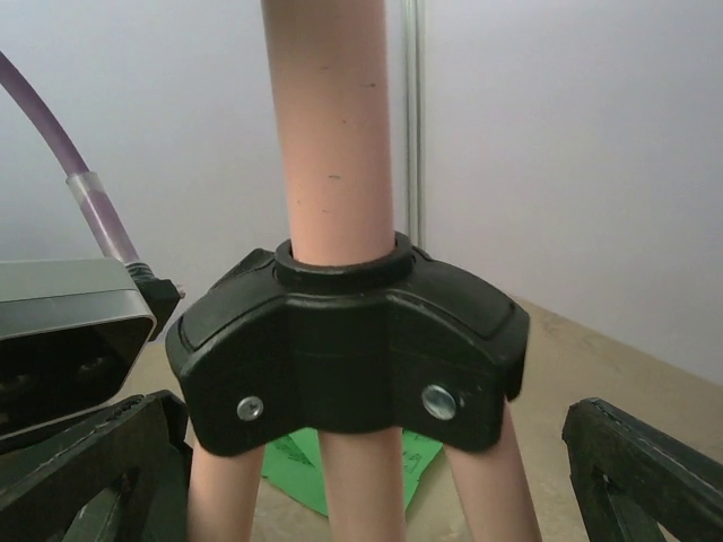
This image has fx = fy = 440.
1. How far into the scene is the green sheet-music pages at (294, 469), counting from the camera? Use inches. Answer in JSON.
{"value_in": 16.9}
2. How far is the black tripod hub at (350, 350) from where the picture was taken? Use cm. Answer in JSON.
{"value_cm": 6.9}
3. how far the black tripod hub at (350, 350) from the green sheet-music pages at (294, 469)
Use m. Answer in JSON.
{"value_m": 0.409}
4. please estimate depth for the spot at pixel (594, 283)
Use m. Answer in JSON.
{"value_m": 0.618}
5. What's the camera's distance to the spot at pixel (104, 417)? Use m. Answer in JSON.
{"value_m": 0.079}
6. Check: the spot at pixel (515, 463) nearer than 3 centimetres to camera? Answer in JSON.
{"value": false}
